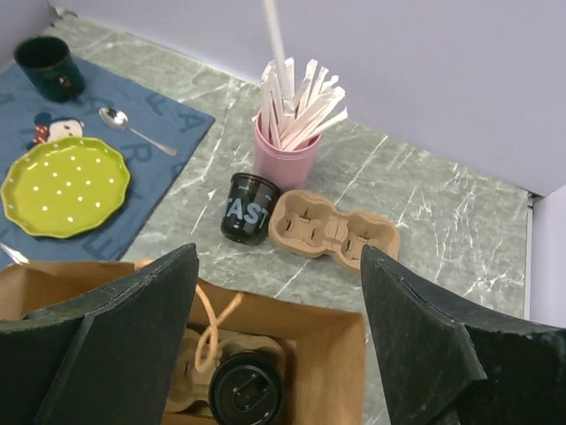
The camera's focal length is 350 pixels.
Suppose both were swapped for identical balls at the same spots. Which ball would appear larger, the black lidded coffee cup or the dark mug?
the black lidded coffee cup
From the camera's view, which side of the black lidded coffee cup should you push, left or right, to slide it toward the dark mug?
right
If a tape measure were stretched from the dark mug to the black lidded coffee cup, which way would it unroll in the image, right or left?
right
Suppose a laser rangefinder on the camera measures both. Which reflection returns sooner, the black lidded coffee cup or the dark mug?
the black lidded coffee cup
